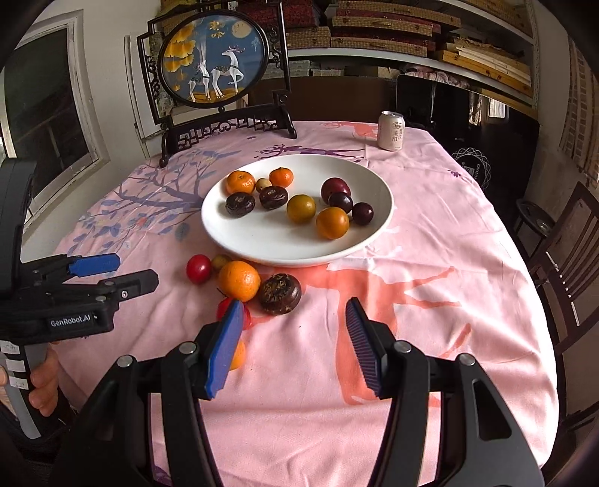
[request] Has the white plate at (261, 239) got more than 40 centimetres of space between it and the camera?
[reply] no
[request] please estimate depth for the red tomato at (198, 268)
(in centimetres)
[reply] 22.9 centimetres
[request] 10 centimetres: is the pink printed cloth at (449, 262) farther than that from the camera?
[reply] yes
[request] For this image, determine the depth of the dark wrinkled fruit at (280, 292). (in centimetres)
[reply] 20.0 centimetres
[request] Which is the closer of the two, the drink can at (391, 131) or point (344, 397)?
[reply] point (344, 397)
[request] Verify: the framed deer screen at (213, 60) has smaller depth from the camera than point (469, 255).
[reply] no
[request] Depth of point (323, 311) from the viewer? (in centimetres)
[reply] 20.7 centimetres
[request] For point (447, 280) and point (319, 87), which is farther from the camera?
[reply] point (319, 87)
